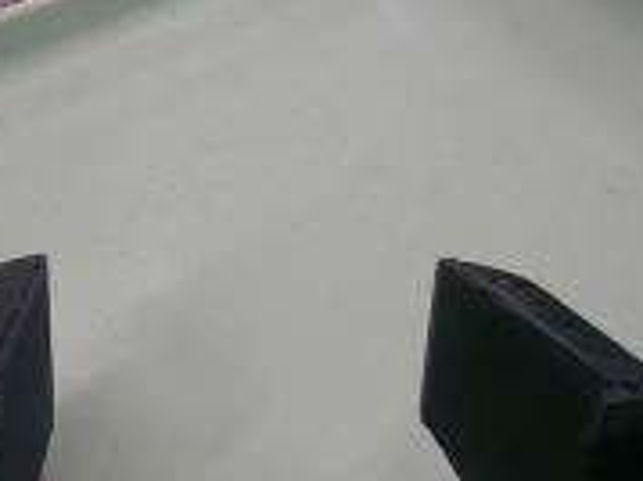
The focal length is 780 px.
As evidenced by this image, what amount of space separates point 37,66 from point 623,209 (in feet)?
0.535

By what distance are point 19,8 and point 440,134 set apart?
4.46 inches

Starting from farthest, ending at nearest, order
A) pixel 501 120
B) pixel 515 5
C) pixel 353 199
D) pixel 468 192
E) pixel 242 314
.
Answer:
pixel 515 5 → pixel 501 120 → pixel 468 192 → pixel 353 199 → pixel 242 314

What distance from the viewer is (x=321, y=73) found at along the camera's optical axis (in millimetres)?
211

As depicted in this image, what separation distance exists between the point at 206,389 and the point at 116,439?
20mm

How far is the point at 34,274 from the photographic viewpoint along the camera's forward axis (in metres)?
0.088

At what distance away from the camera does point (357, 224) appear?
18.4 cm

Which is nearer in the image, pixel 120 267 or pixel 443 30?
pixel 120 267

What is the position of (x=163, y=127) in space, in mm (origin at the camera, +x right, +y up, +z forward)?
(-35, 25, 173)

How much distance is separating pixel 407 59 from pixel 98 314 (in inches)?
5.16

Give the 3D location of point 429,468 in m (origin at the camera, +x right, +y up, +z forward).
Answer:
(0.020, -0.044, 0.153)

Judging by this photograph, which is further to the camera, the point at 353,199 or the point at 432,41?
the point at 432,41

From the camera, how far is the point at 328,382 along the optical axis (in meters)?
0.154

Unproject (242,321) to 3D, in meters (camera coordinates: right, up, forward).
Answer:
(-0.016, -0.016, 0.152)

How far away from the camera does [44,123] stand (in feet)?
0.516

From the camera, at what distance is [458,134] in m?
0.223

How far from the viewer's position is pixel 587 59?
28.2 cm

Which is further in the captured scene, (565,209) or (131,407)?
(565,209)

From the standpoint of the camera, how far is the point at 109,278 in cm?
14.3

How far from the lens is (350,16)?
233 mm

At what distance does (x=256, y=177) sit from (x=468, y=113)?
7.9 centimetres

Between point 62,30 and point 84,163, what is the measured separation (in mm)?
34

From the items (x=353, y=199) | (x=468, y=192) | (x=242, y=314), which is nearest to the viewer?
(x=242, y=314)
